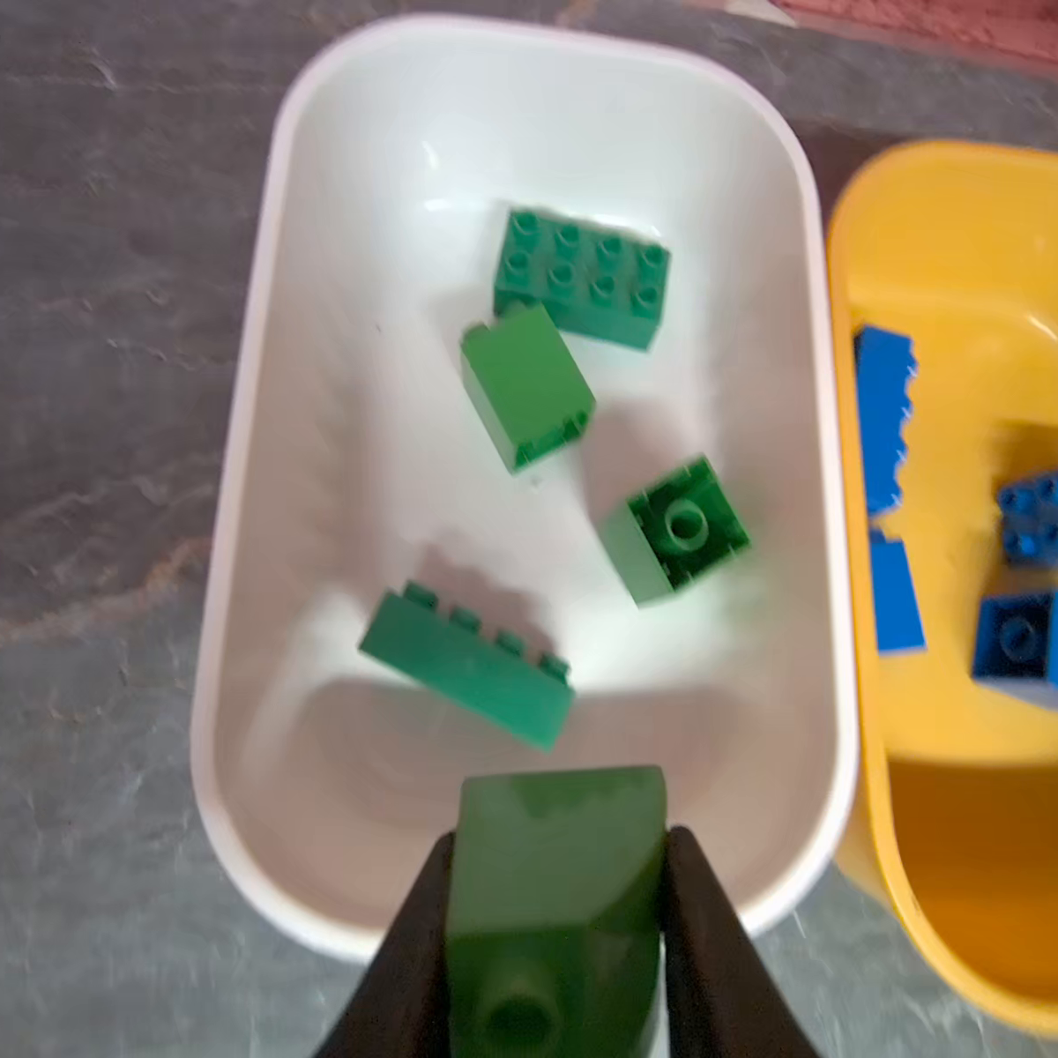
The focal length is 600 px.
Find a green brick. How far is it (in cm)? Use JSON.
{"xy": [554, 938], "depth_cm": 7.4}
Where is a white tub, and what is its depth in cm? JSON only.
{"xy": [442, 119], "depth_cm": 20.4}
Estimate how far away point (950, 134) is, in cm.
28.6
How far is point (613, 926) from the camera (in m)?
0.076
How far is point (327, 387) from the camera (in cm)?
19.1
